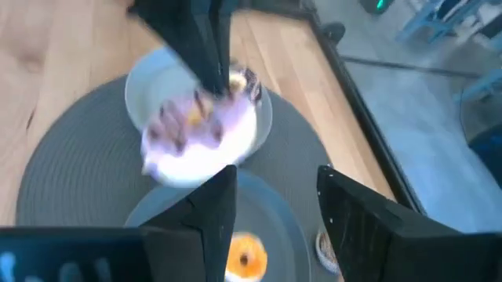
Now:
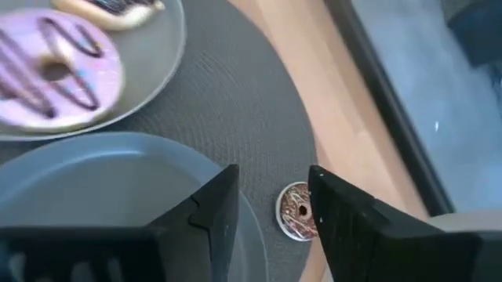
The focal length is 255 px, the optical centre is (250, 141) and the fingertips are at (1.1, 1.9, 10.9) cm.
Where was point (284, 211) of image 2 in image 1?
[323, 246]
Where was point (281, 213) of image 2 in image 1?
[320, 248]
